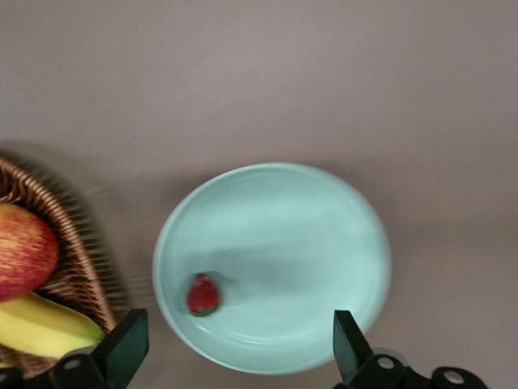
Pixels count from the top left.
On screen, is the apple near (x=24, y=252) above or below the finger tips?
above
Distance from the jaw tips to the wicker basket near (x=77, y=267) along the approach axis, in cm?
10.1
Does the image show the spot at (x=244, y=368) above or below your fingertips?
below
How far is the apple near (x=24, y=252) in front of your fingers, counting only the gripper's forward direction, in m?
0.059
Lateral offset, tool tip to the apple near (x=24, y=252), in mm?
left 159
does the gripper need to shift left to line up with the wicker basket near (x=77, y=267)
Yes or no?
yes
